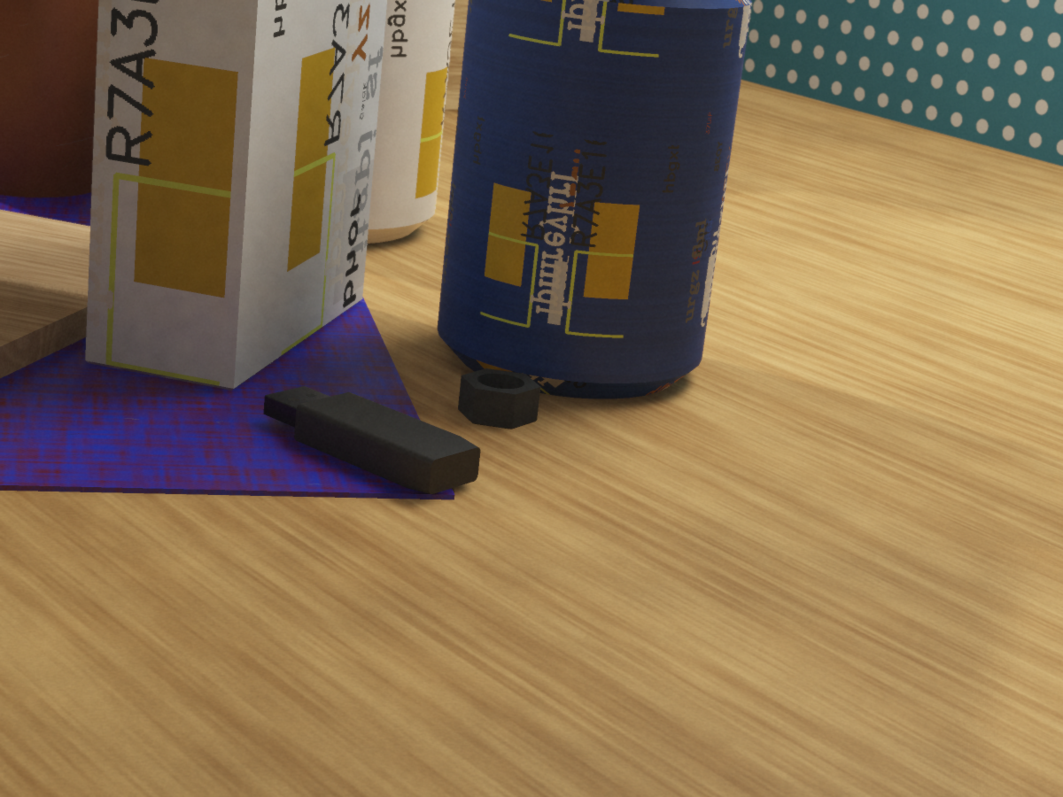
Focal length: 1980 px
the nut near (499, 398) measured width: 0.018 meters
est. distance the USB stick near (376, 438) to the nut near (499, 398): 0.048 meters
